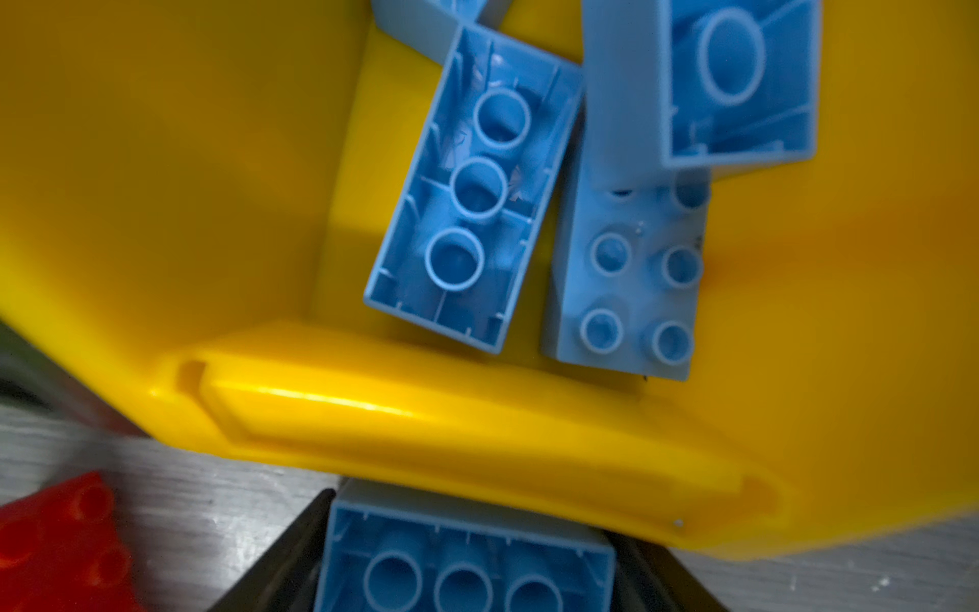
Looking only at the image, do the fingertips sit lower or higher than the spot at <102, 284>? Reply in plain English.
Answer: In the image, the fingertips appear lower than the spot at <102, 284>.
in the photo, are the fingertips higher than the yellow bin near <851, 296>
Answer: No.
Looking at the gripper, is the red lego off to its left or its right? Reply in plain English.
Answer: Left, as far as I can tell.
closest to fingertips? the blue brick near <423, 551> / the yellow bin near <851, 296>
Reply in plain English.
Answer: That's the blue brick.
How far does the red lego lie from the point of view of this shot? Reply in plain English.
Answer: About 7.9 cm.
